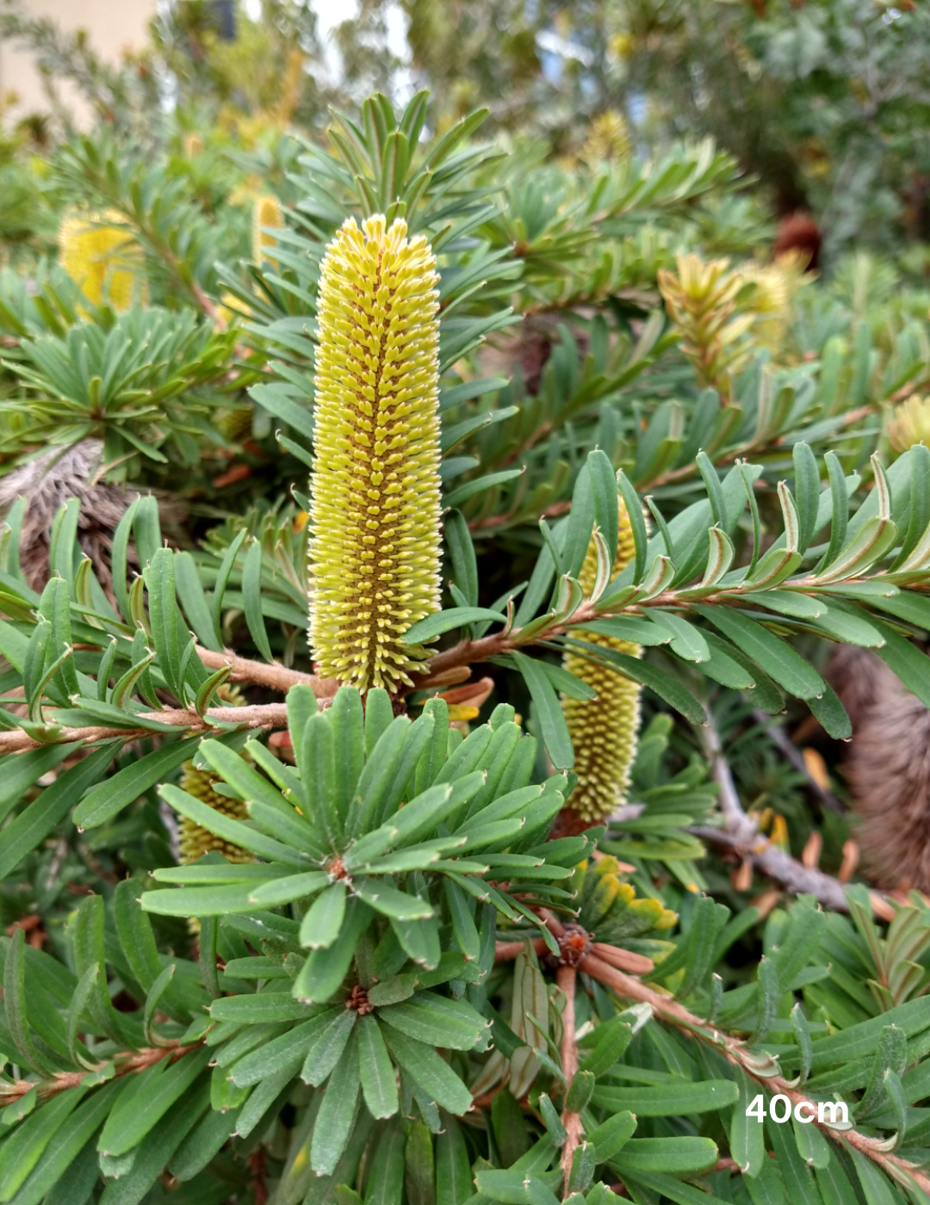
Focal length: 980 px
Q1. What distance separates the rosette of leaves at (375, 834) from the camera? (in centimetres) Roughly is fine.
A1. It's roughly 21 centimetres from the lens.

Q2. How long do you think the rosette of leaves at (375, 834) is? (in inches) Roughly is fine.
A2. About 4 inches.

